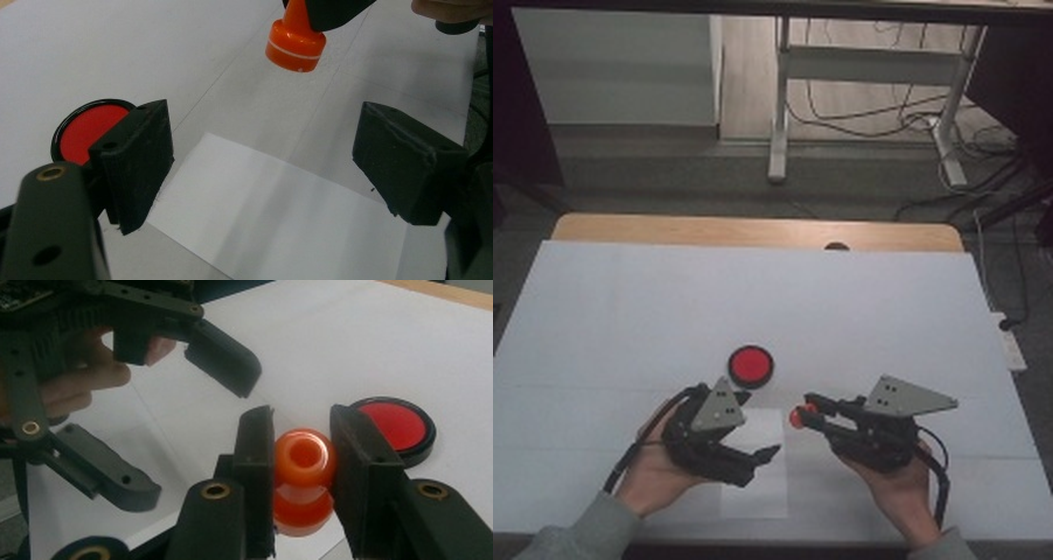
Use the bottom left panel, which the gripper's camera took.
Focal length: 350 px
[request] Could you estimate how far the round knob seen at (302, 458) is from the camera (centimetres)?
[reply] 8.6 cm
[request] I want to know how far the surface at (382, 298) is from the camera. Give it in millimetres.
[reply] 465 mm
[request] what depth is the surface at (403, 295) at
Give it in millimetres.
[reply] 461 mm
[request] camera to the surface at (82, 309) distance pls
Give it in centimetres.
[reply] 16.0 cm
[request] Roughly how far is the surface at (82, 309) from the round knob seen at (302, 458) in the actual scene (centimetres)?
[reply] 12.8 cm
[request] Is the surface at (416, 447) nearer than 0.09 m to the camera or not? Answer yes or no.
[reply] no
